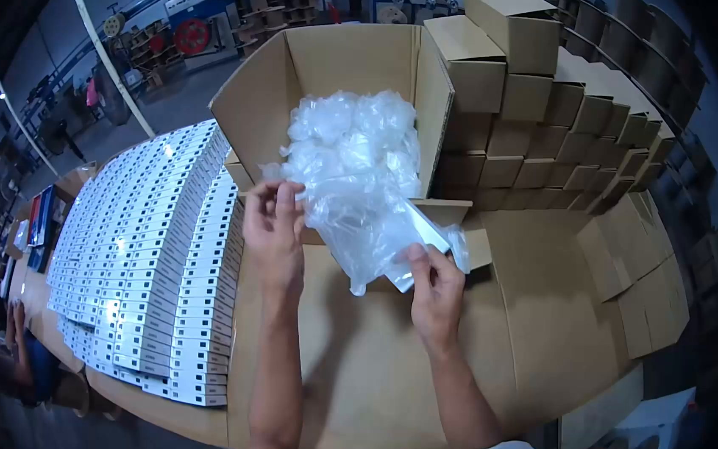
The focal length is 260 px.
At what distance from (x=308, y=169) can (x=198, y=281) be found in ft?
1.046

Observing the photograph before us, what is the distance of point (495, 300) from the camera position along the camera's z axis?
1.665 ft

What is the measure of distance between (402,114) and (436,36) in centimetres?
21.4

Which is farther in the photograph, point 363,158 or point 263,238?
point 363,158

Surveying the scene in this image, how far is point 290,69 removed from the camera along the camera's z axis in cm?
48.9

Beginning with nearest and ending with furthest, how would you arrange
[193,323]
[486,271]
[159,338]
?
[159,338]
[193,323]
[486,271]

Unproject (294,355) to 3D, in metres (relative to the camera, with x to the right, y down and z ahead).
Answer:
(-0.081, 0.167, 0.297)

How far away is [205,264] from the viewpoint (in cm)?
47.2

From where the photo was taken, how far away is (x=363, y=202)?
0.869 ft

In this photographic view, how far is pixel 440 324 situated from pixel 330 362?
0.290 meters

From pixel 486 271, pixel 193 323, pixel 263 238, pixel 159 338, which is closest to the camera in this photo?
pixel 263 238

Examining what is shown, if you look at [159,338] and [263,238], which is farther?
[159,338]

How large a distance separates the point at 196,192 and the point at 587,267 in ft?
3.575

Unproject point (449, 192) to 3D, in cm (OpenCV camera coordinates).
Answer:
(19.5, -6.9, 53.8)

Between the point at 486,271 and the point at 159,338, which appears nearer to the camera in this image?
the point at 159,338

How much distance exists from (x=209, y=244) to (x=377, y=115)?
1.456 ft

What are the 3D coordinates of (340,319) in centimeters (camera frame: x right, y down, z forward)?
(-3.5, 18.7, 48.9)

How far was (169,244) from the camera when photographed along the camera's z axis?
0.420m

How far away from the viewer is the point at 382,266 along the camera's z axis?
0.924 ft

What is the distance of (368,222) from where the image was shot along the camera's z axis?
0.898ft

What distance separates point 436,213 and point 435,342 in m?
0.247

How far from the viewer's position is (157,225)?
42.1 centimetres

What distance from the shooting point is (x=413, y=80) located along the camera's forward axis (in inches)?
20.57
